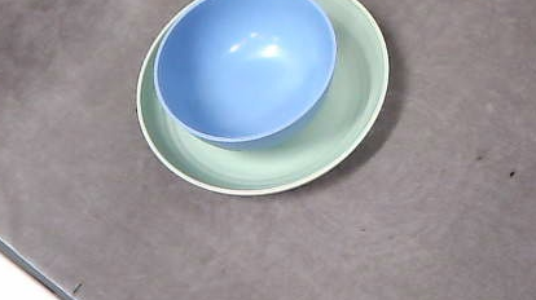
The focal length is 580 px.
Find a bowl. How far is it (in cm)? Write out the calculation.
Location: (244, 61)
Edge pixels: (154, 66), (334, 66)
Size in the image = 334 - 154 = 180 px
Physical size ~ 13.3 cm
Depth = focal length * physical size / size in the image = 580 * 13.3 / 180 = 42.9 cm
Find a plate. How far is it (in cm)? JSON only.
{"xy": [351, 97], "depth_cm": 44.9}
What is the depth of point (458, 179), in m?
0.416
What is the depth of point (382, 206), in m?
0.419
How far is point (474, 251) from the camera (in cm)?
39.7
